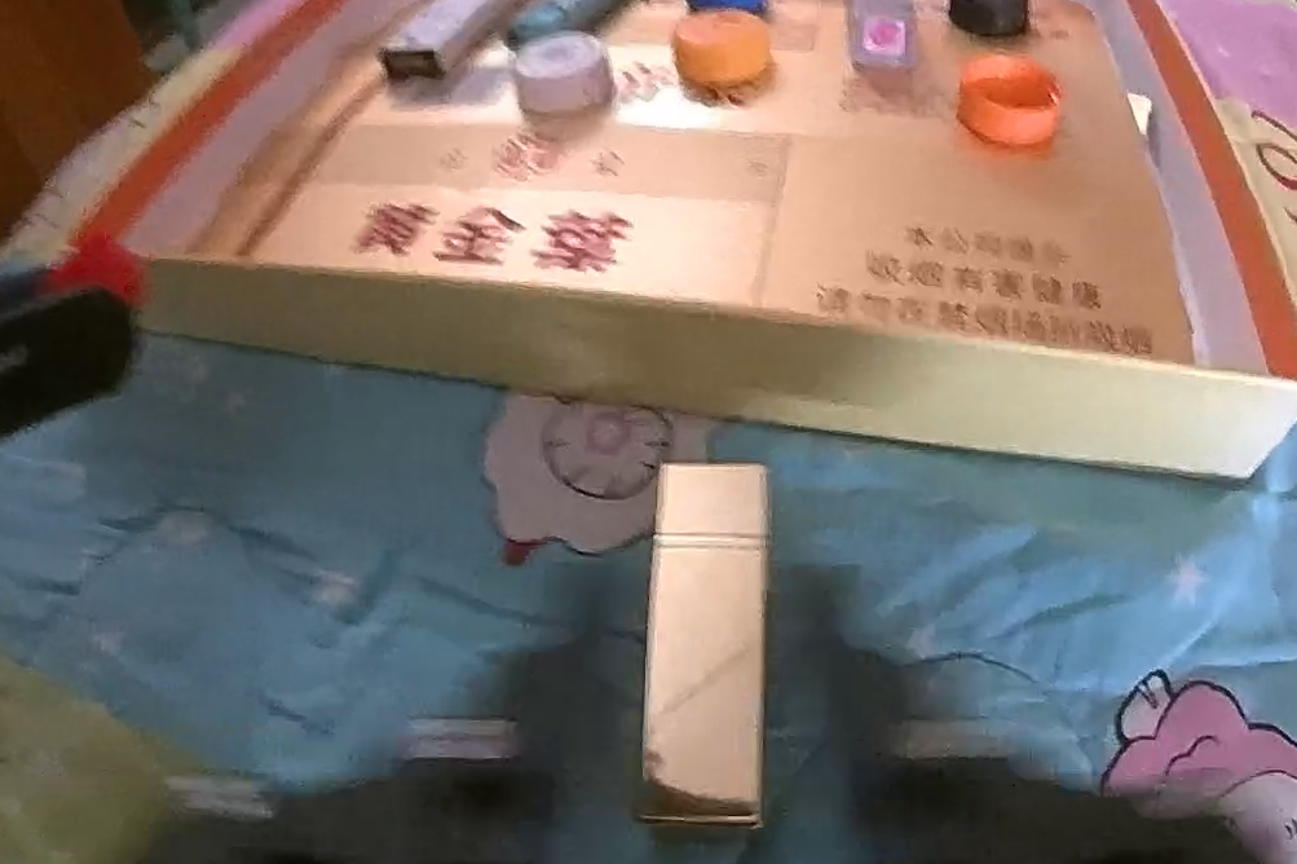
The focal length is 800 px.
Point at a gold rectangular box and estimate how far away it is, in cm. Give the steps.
Pixel: (702, 692)
Opposite edges: (647, 642), (763, 646)
Size in pixels = √((763 − 647)² + (646 − 642)²) = 116 px
True size ≈ 1.6 cm
Depth = focal length × true size / size in pixels = 800 × 1.6 / 116 = 11.0 cm
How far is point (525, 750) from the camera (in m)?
0.078
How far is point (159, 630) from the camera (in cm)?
13.3
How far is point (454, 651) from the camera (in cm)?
13.1
